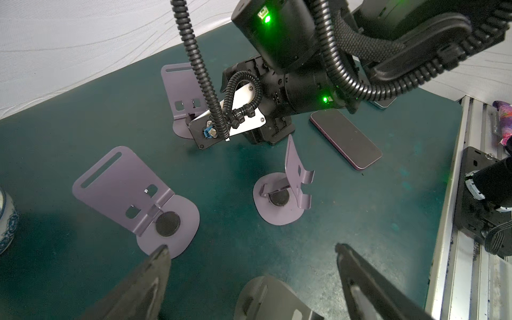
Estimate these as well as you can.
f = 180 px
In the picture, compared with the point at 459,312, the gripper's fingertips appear higher.
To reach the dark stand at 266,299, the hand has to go right.
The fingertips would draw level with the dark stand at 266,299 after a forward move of 1.7 centimetres.
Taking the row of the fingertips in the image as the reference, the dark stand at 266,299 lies below it.
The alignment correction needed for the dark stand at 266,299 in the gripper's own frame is 1.2 centimetres to the right and 7.4 centimetres down.
